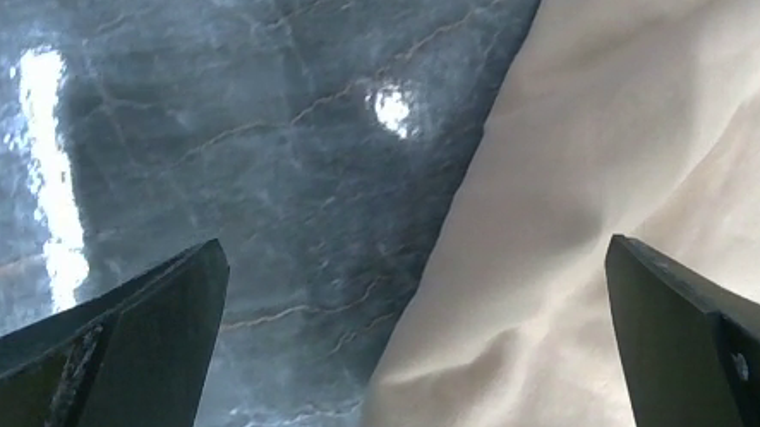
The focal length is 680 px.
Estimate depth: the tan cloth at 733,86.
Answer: 16.1 cm
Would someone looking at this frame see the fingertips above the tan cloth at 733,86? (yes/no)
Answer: no
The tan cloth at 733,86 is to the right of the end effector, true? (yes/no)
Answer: yes
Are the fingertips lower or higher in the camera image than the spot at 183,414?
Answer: higher
